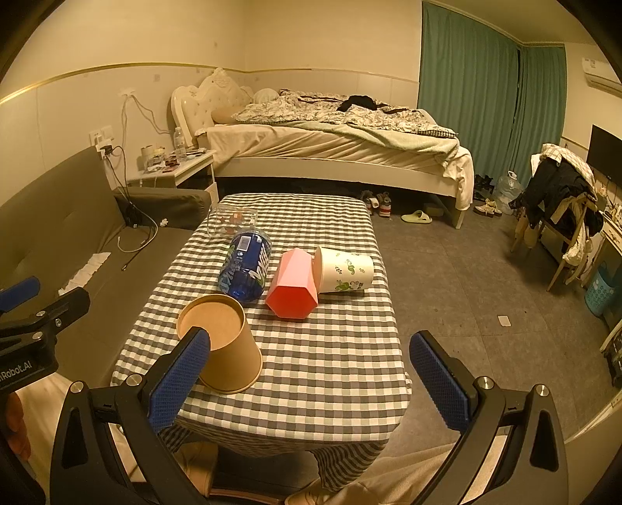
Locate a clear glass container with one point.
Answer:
(229, 223)

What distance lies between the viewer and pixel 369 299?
1.187 feet

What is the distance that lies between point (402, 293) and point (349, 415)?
0.943 metres

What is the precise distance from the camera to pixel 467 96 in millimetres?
2021

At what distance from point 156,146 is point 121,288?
1.105 m

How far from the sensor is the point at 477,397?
0.184 feet

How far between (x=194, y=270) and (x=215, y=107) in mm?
1868

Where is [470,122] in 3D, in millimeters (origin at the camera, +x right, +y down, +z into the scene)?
(2086, -1803, 2216)

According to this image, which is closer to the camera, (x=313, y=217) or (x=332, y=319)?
(x=332, y=319)

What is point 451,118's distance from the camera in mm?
2267

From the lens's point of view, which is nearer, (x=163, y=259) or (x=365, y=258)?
(x=365, y=258)

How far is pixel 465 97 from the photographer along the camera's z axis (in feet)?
6.664

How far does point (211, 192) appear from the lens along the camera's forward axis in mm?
1462

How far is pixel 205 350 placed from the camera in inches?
3.92

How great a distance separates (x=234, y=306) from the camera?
0.240m

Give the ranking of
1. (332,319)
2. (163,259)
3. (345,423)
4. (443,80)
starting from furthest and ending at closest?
(443,80)
(163,259)
(332,319)
(345,423)

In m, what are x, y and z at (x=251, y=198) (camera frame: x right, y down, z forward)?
(-0.162, -0.171, 0.633)

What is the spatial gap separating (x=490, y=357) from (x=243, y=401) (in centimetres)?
103.4

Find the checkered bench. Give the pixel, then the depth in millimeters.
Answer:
(331,365), 273 millimeters
